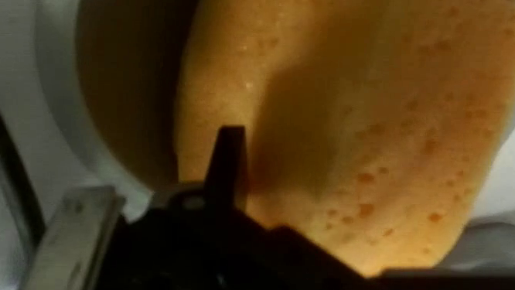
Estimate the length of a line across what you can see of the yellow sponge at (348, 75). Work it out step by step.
True span ≈ 9.4 cm
Endpoints: (197, 7), (499, 143)
Span in pixels = √((499 - 197)² + (143 - 7)²) = 331 px
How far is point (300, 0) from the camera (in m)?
0.146
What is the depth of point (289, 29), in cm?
14.9
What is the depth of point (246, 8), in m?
0.153
